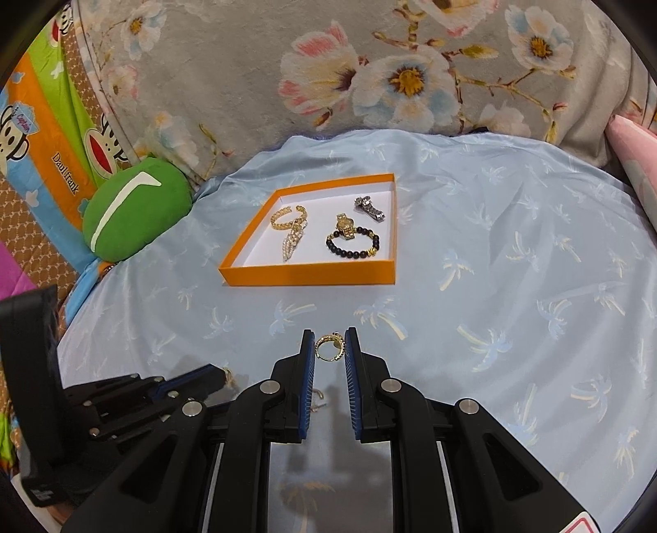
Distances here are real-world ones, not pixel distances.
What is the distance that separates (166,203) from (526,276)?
2.430 feet

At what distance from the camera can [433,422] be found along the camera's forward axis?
0.06m

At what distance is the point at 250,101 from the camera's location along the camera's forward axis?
442 mm

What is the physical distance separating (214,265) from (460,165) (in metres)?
0.42

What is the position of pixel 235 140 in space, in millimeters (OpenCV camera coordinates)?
(-231, -331, 526)

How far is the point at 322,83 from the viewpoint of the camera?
39.8 cm

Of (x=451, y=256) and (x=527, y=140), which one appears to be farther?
(x=527, y=140)

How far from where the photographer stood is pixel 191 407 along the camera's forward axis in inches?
2.47

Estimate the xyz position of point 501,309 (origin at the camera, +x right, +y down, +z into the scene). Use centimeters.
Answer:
(15.3, 3.0, 18.8)

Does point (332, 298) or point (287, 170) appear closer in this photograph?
point (332, 298)

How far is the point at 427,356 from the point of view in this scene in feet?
0.60

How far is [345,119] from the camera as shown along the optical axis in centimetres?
46.7

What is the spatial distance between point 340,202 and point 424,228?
153 mm

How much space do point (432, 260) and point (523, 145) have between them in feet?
1.29

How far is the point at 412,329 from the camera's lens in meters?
0.20

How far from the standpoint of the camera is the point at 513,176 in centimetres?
29.7

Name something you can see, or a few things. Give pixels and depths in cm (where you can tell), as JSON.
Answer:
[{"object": "gold hoop earring", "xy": [328, 348]}, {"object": "floral blanket", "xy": [328, 61], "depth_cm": 35.6}, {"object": "black bead bracelet", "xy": [352, 243]}, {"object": "green cushion", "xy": [136, 209], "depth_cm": 50.3}, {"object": "gold pendant", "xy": [291, 242], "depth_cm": 33.2}, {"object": "orange tray", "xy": [308, 276], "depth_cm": 26.4}]

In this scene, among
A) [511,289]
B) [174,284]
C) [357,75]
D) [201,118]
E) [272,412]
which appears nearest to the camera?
[272,412]
